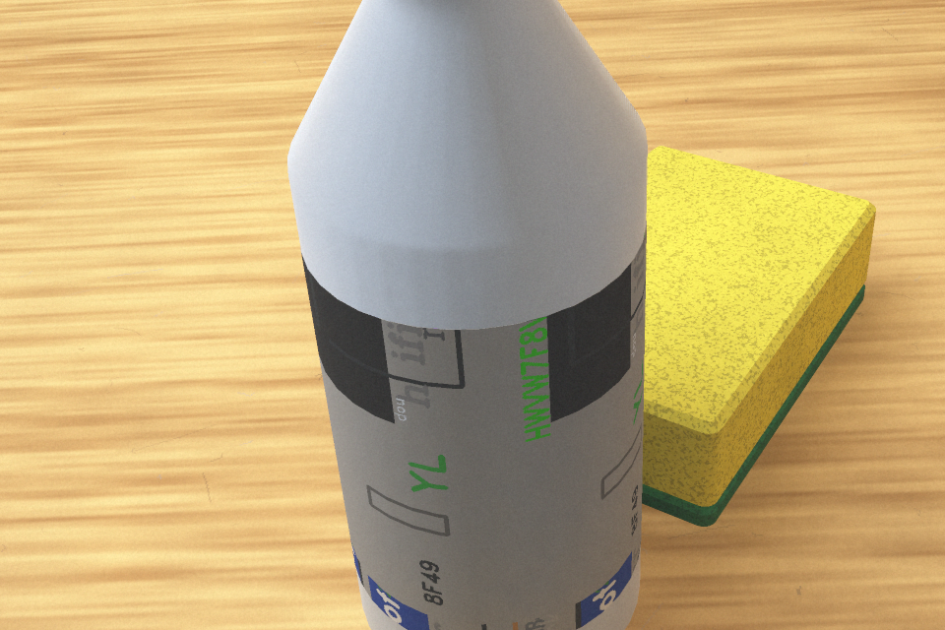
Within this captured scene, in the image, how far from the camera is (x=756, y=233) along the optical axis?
37.5 cm

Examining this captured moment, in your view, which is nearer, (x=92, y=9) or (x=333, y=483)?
(x=333, y=483)

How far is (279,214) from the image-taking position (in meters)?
0.458

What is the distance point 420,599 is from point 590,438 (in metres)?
0.055

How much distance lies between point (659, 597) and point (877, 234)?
0.527 feet

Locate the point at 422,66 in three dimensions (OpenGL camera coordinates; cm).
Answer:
(-0.8, 4.1, -22.7)

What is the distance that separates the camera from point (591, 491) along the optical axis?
276 mm

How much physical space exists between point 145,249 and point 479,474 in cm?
21.8

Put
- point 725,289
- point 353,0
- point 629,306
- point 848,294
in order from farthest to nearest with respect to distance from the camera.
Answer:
point 353,0, point 848,294, point 725,289, point 629,306

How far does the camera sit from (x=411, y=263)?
9.21 inches

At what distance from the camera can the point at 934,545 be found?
12.98 inches

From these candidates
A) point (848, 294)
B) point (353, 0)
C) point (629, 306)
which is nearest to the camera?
point (629, 306)

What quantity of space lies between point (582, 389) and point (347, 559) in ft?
0.346

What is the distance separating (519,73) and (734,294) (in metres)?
0.144

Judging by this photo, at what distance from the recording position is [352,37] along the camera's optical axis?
238 millimetres

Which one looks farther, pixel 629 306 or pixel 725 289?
pixel 725 289

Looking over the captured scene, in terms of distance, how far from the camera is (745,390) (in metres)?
0.328

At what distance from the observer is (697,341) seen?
34.1 centimetres

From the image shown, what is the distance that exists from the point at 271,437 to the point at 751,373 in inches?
5.08

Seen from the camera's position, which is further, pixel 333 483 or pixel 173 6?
pixel 173 6

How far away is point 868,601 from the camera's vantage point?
0.318m

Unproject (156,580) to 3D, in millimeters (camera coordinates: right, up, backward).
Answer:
(-77, -64, -337)

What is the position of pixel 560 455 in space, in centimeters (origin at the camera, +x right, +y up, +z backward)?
(1.7, -2.7, -26.4)
